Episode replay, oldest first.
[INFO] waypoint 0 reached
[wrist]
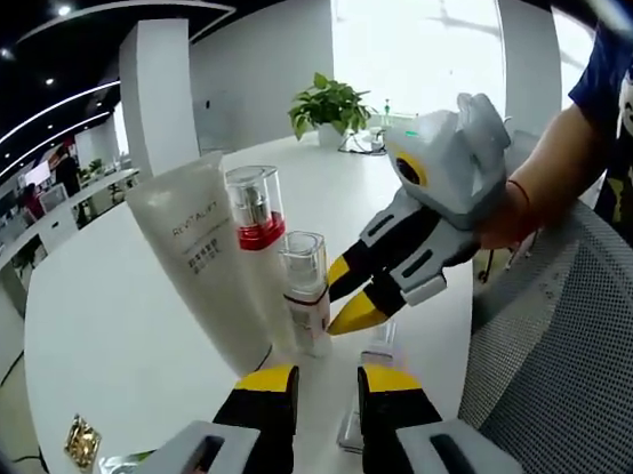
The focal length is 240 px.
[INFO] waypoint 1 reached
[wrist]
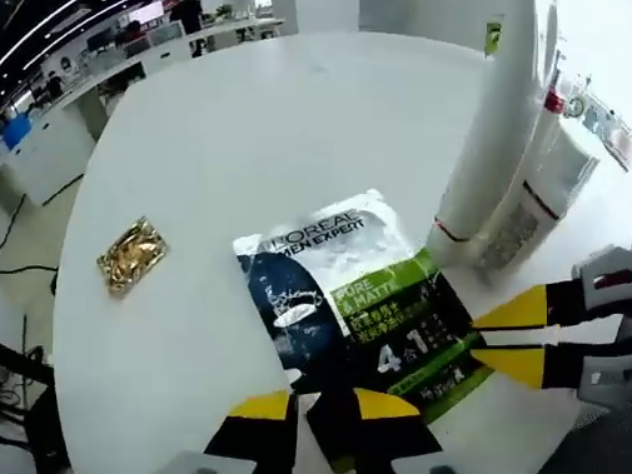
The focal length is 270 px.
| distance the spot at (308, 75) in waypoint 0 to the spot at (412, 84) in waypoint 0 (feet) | 4 |
